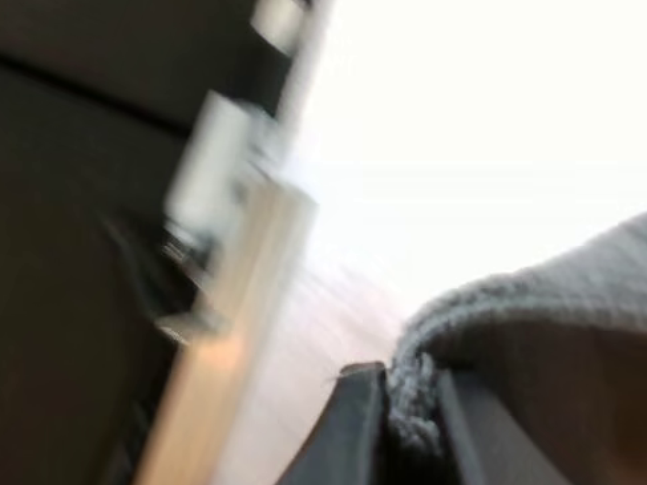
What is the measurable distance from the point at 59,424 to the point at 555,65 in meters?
0.472

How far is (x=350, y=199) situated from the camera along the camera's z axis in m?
0.633

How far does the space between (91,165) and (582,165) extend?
365 mm

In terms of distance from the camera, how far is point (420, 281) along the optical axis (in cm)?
54.3

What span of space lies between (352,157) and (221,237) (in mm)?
124

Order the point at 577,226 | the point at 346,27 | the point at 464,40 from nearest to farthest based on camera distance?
the point at 577,226, the point at 464,40, the point at 346,27

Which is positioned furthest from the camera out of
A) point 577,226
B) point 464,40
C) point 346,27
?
point 346,27

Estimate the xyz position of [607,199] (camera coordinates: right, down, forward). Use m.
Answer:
(0.154, -0.023, 0.431)

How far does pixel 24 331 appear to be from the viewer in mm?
636

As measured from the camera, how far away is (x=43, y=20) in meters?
0.577

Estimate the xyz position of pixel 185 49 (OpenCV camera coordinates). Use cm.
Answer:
(-10.6, -14.9, 63.5)

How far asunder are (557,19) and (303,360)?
1.020 feet

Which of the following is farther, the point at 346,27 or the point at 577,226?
the point at 346,27

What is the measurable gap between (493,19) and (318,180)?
0.206 meters

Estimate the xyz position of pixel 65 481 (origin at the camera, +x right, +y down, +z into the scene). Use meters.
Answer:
(-0.211, 0.196, 0.685)

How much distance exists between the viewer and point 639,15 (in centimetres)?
44.1

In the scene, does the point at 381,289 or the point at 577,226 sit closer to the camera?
the point at 577,226

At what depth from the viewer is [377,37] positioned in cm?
65.8

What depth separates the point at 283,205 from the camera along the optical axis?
2.167ft

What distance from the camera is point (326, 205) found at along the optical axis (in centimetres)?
65.9

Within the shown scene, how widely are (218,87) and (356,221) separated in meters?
0.160

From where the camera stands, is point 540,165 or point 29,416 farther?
point 29,416

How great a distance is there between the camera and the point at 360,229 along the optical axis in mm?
612
